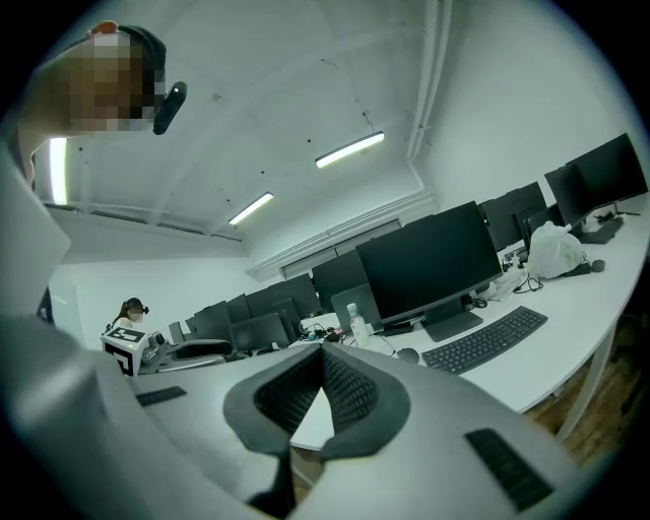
Q: What's the range from the camera to the spot at pixel (237,358)?
A. 1.64 metres B. 0.53 metres C. 0.93 metres
A: C.
Q: Looking at this photo, is the spot at pixel (200,220) or the spot at pixel (372,132) farther from where the picture was taken?
A. the spot at pixel (372,132) B. the spot at pixel (200,220)
A: B.
Q: Could you estimate how far the spot at pixel (355,192) is from the camera?
A. 2.04 metres B. 3.32 metres C. 5.39 metres
A: B.
Q: How far does the camera sit from the spot at pixel (373,223)?
A. 3.33 metres B. 6.10 metres
A: A.
Q: Compare the depth of the spot at pixel (231,269) and the spot at pixel (363,161); which is closer to the camera?
A. the spot at pixel (363,161) B. the spot at pixel (231,269)
A: A.
